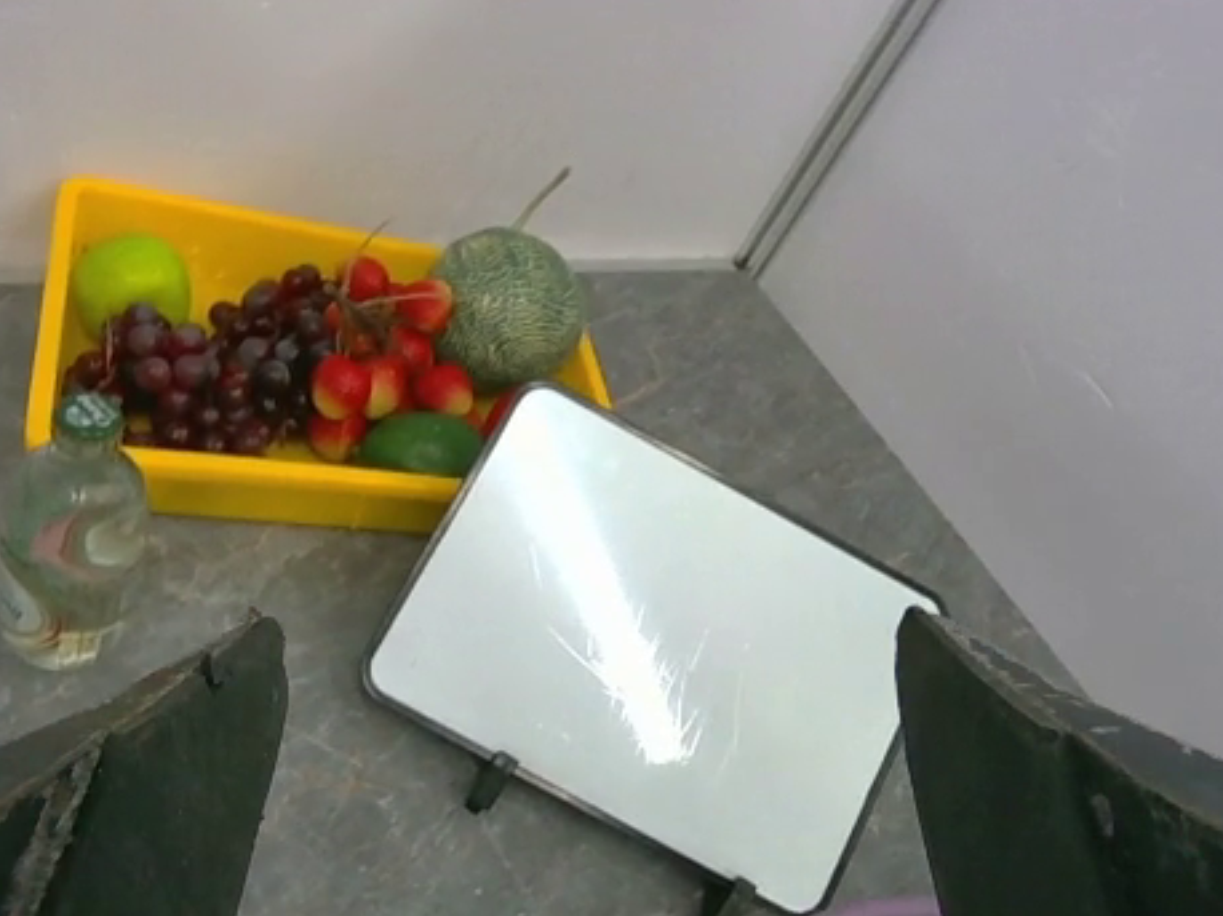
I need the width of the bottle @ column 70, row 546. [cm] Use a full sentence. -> The width of the bottle @ column 70, row 546 is 5.8 cm.
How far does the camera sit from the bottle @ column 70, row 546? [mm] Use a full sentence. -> From the lens, the bottle @ column 70, row 546 is about 463 mm away.
